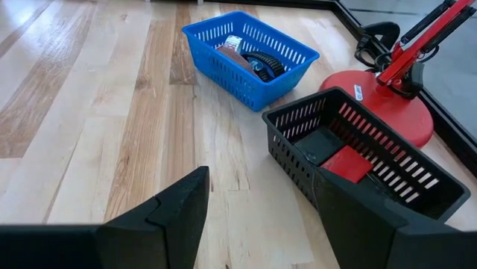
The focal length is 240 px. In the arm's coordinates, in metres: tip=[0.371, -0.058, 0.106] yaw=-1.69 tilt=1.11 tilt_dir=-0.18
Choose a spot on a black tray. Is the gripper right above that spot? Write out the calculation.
Black tray: pixel (317, 145)
Where the gripper would land: (235, 258)
Gap right in the image ≈ 0.088 m
Gap up in the image ≈ 0.113 m
Image right, in the arm's axes = (cos(yaw), sin(yaw)) = (cos(-1.69), sin(-1.69)) = (-0.119, -0.993)
Image up, in the arm's axes = (-sin(yaw), cos(yaw)) = (0.993, -0.119)
Move = gap right · image right + gap up · image up = 0.088 · (-0.119, -0.993) + 0.113 · (0.993, -0.119) = (0.102, -0.101) m
Goal = tip + move = (0.371, -0.058) + (0.102, -0.101) = (0.473, -0.159) m
Distance to move = √(0.102² + (-0.101)²) = 0.144 m
Lined up (within 0.02 m)? 0.144 ≥ 0.02, so no
